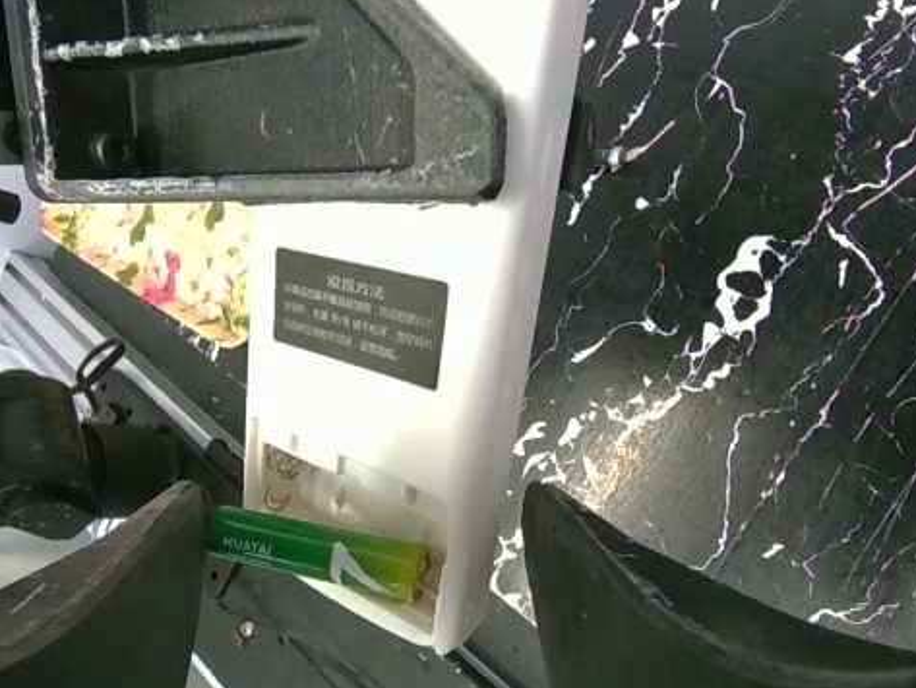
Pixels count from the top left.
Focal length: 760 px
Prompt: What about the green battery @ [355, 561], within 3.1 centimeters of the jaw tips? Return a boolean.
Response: True

